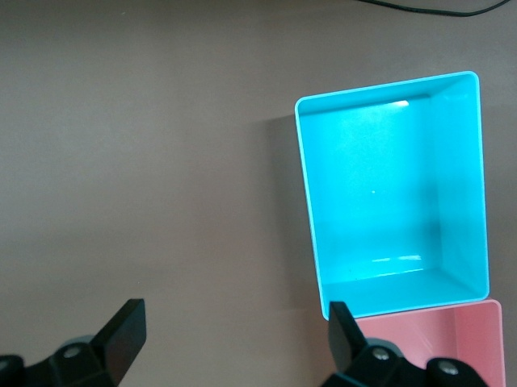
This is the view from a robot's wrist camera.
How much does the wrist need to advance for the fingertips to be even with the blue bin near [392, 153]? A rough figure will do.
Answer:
0.37m.
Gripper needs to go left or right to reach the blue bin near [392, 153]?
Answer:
Right.
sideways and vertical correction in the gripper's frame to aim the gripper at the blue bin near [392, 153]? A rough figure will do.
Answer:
Right: 0.24m; up: 0.09m.
